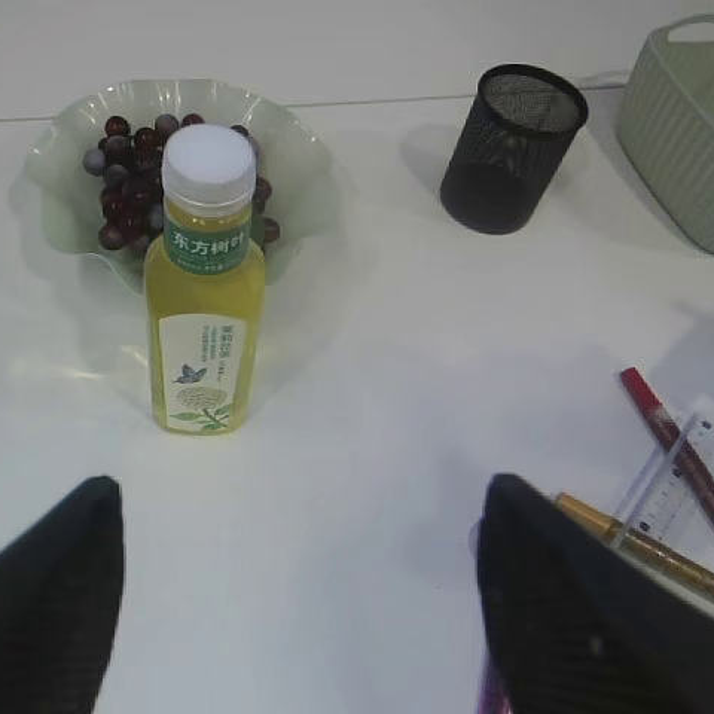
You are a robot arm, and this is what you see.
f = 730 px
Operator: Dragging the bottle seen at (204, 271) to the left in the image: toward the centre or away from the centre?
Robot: away from the centre
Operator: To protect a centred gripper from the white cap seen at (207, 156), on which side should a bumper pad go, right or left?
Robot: left
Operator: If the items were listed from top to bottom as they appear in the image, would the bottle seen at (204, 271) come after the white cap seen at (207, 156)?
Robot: yes
